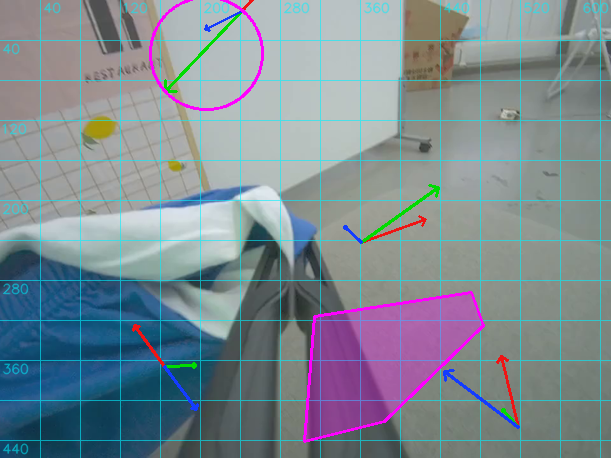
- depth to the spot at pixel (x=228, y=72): 939 mm
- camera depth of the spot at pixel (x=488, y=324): 383 mm
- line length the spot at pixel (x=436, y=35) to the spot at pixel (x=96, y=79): 2477 mm
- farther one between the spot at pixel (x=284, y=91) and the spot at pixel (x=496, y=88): the spot at pixel (x=496, y=88)
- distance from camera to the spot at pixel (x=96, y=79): 602 mm
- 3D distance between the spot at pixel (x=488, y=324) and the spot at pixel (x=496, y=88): 2636 mm
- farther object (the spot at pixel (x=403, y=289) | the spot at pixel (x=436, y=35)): the spot at pixel (x=436, y=35)
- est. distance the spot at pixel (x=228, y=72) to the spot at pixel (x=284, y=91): 239 mm
